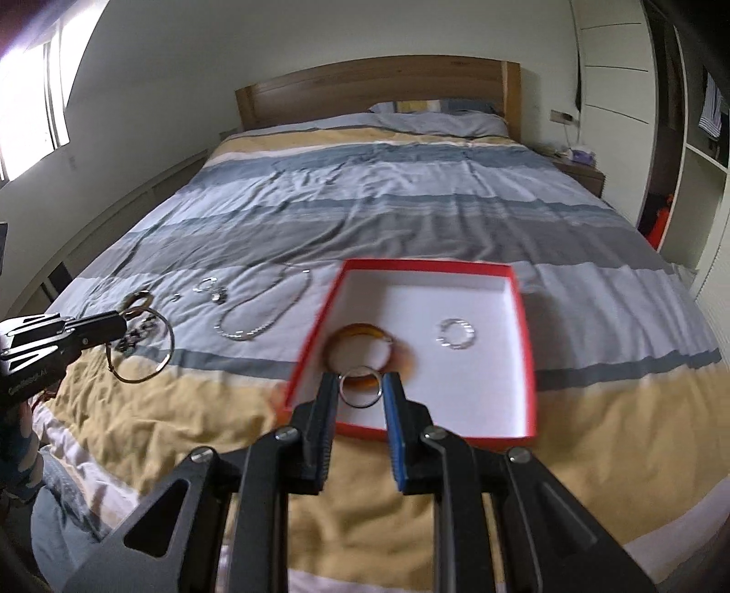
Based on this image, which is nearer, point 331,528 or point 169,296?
point 331,528

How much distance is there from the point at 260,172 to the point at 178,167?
3.934 ft

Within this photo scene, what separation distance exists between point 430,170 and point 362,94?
44.34 inches

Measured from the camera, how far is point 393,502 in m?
0.17

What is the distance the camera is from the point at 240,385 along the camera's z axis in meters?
0.27

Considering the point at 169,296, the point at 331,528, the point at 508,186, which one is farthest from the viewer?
the point at 508,186

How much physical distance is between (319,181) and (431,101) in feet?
3.69

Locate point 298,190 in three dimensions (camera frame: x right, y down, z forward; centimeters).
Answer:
(-16.9, -31.2, 69.3)

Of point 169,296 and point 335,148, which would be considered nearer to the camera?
point 169,296

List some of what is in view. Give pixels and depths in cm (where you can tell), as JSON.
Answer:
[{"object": "red box", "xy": [522, 329], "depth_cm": 23.6}, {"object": "silver necklace", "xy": [263, 309]}, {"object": "amber bangle", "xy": [387, 353]}, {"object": "thin gold hoop bangle", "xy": [143, 344]}, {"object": "small silver bracelet", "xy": [456, 334]}, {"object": "small silver ring", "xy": [359, 387]}]

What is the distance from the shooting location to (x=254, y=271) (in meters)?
0.42

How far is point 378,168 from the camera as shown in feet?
2.58

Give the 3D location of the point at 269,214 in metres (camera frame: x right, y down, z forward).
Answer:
(-0.209, -0.214, 0.595)

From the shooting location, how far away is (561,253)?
1.180 feet

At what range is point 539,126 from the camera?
1265 mm

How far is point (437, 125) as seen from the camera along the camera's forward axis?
3.892ft

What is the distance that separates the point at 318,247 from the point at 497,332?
12.10 inches

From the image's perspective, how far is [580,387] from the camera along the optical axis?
0.21 meters
